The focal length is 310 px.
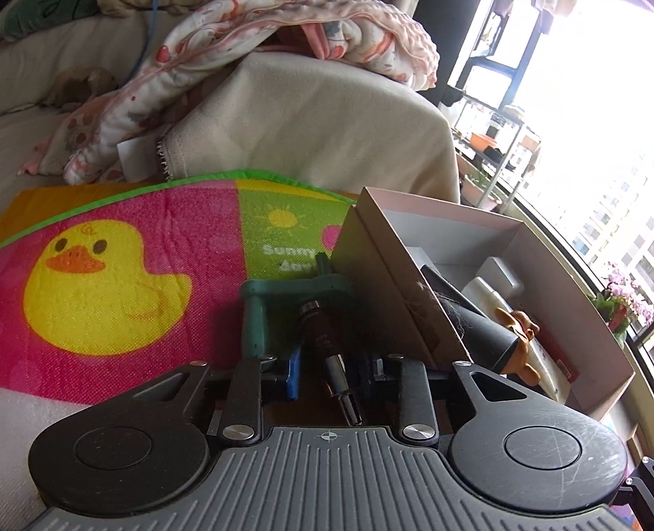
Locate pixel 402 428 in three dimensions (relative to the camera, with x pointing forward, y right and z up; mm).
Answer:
(62, 17, -36)

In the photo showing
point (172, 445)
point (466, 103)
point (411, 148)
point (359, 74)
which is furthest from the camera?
point (466, 103)

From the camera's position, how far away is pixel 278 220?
253 millimetres

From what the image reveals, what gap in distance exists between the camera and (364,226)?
18.9cm

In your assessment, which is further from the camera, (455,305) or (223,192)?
(223,192)

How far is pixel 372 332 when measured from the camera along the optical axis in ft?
0.559

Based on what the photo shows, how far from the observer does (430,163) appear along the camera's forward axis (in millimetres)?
345

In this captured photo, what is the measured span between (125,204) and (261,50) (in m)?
0.216

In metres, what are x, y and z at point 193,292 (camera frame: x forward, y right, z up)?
(0.176, -0.083, -0.014)

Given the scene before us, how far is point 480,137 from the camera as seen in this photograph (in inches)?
74.50

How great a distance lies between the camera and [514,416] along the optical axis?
0.197ft

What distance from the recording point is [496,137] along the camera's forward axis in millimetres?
2081

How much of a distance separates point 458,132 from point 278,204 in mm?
2420

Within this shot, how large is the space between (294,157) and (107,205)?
193mm

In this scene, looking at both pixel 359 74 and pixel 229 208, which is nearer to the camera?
pixel 229 208

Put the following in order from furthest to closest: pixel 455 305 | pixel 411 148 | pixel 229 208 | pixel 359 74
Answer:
pixel 411 148 → pixel 359 74 → pixel 229 208 → pixel 455 305

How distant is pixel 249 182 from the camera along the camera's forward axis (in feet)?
0.957

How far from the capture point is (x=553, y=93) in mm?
1565

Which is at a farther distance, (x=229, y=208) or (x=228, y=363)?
(x=229, y=208)

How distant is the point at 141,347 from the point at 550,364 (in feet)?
0.919

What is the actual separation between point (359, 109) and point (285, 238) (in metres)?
0.163

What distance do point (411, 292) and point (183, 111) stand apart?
0.327m

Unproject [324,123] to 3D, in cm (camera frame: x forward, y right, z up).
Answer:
(28.9, -0.3, 14.9)
